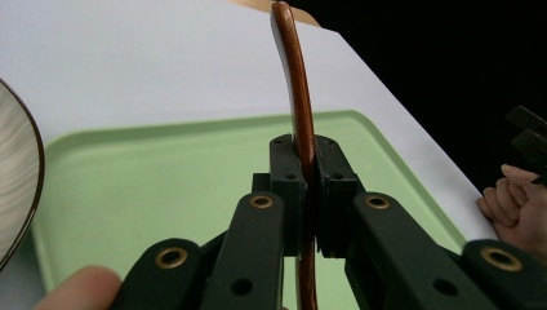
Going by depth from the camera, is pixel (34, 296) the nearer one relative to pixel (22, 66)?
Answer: yes
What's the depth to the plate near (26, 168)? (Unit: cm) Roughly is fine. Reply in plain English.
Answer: 13 cm, roughly.
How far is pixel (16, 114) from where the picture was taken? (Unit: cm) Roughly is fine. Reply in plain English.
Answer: Around 14 cm.
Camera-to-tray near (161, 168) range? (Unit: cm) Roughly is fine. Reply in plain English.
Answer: Somewhere near 19 cm.
